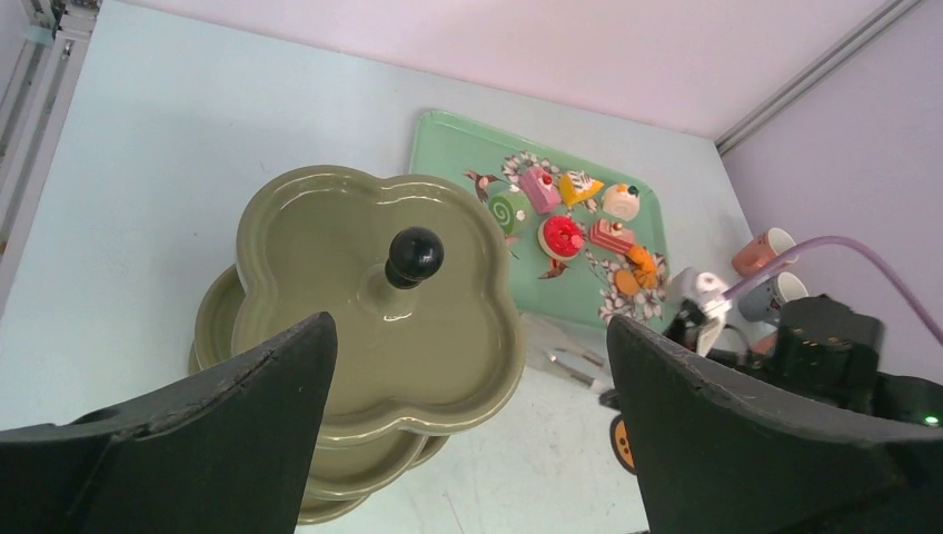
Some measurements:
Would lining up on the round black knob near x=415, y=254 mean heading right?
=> no
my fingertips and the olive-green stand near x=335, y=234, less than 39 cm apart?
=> yes
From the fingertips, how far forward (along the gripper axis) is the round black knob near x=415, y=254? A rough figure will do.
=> 3 in
